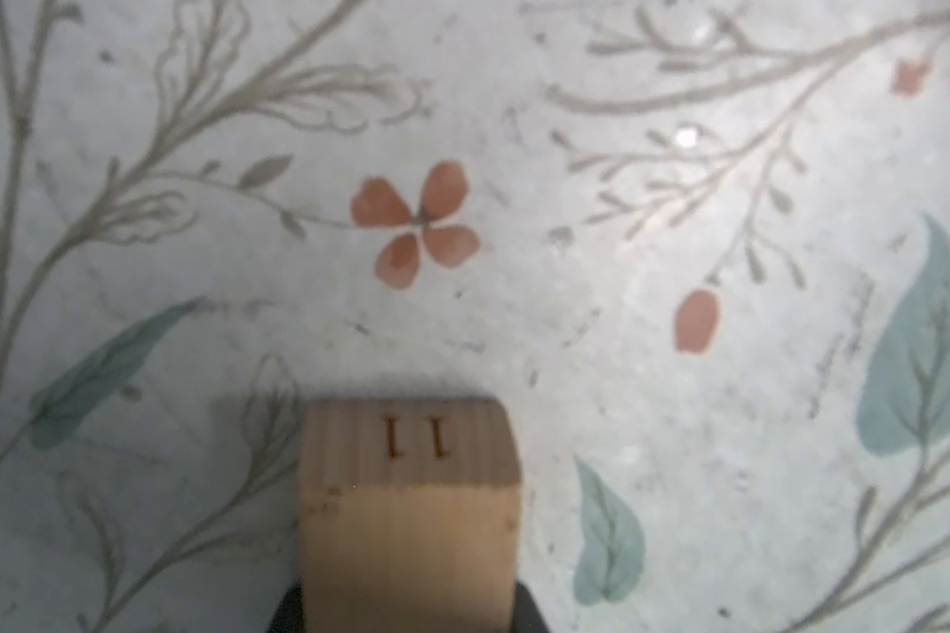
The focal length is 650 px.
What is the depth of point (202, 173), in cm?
6.9
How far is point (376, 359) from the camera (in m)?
0.08
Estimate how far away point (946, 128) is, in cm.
6.9
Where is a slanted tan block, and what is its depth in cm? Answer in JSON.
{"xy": [410, 475], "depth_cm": 7.2}
